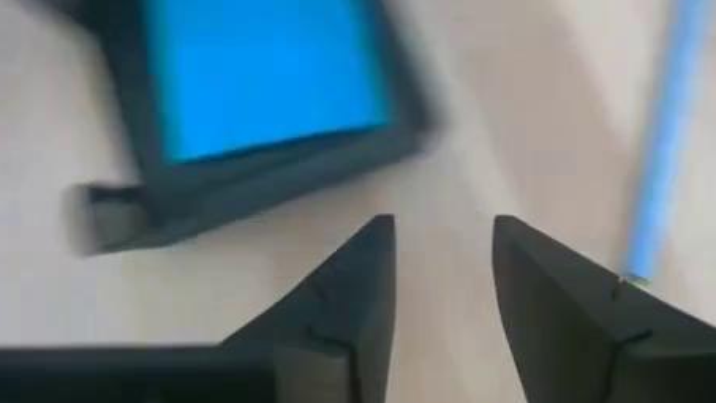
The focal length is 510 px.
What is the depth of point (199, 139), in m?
0.18
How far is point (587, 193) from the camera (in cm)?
19.2
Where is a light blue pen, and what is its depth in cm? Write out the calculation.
Position in the image: (669, 109)
Edges: (656, 78), (694, 85)
Apparent size = sqrt((694 - 656)**2 + (85 - 78)**2) = 39 px
Real size ~ 1.6 cm
Distance = focal length * real size / apparent size = 510 * 1.6 / 39 = 20.9 cm
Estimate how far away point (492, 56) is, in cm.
19.7
